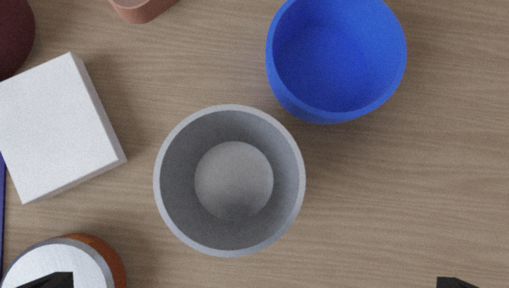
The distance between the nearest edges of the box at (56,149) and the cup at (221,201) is 0.051 m.
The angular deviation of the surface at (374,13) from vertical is 2 deg.
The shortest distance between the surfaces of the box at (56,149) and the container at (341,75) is 0.135 m.
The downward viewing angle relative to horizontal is 83 deg.
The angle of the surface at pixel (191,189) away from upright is 12 deg.
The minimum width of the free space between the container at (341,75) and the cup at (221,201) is 0.027 m.
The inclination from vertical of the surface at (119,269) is 0 deg.
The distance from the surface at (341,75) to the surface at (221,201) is 0.154 m.
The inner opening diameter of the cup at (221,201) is 0.083 m.
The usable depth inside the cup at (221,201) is 0.087 m.
